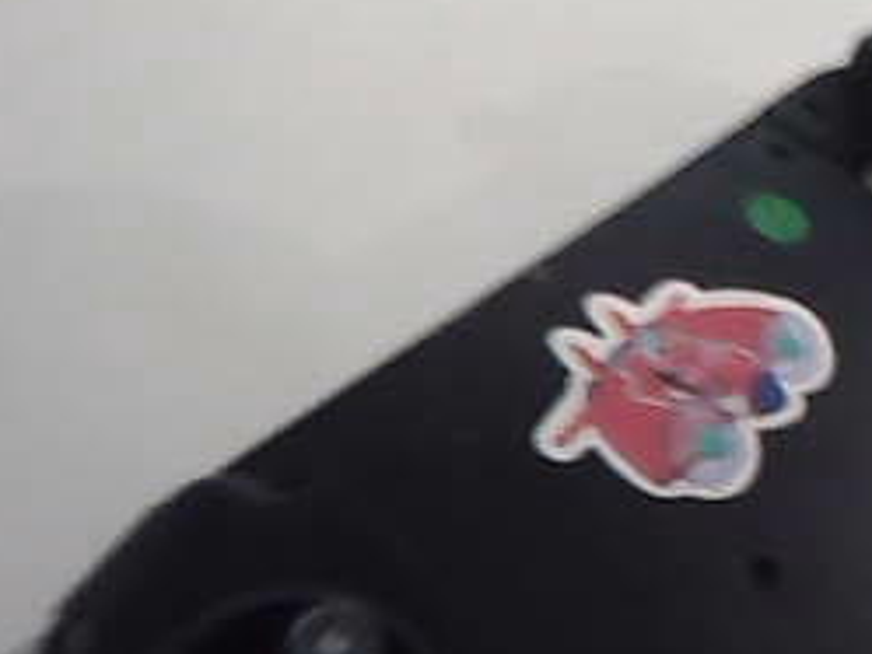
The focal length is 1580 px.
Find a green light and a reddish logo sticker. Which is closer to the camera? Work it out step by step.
Green light: at (772, 215), depth ≈ 25.7 cm
Reddish logo sticker: at (681, 375), depth ≈ 22.9 cm
Depths: 22.9 < 25.7
Answer: reddish logo sticker
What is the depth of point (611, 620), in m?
0.199
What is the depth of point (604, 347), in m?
0.228
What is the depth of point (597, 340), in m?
0.229
